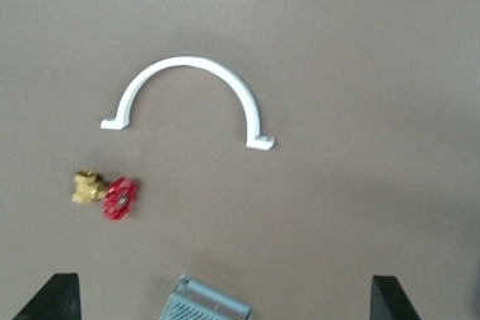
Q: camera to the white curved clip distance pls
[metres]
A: Close to 0.553 m.
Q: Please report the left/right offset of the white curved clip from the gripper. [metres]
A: Should be 0.010 m right.
